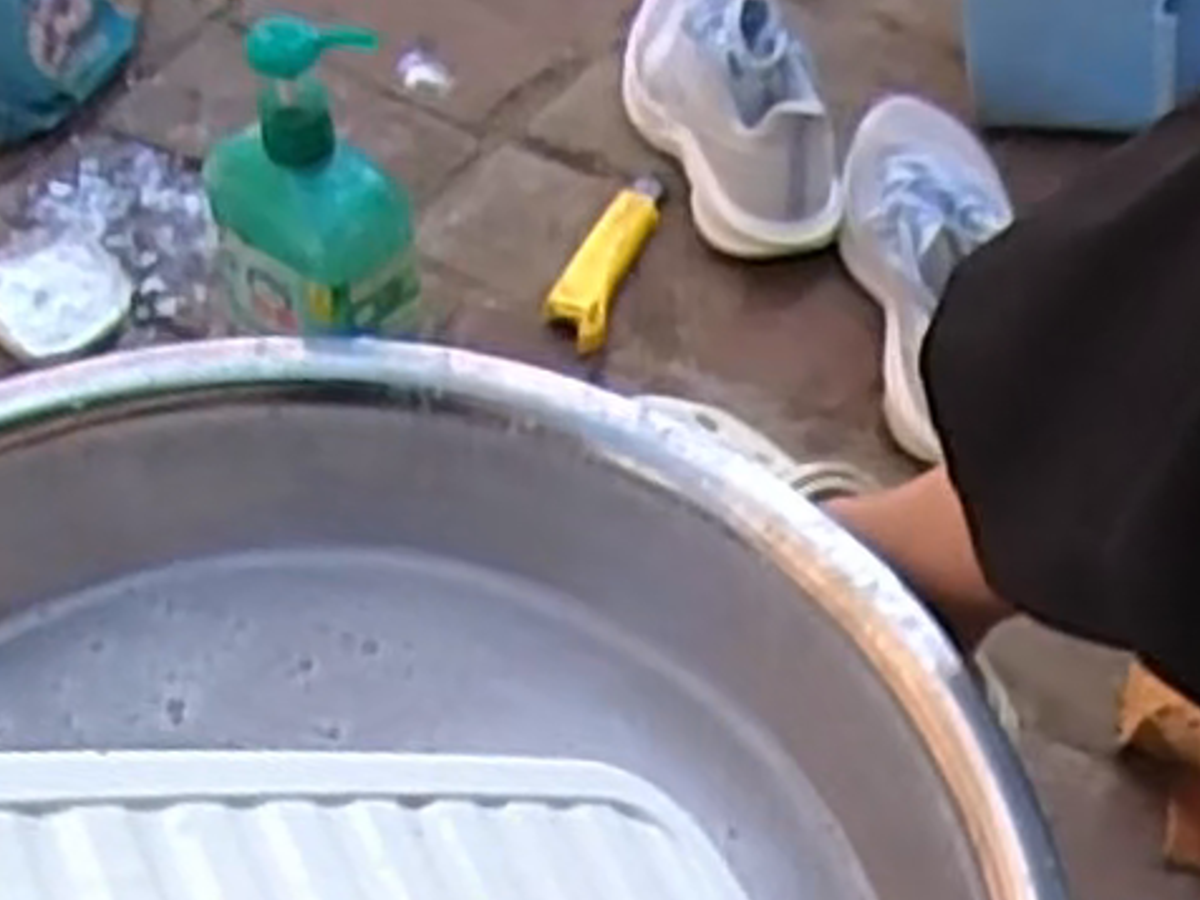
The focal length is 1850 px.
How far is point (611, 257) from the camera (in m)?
1.062
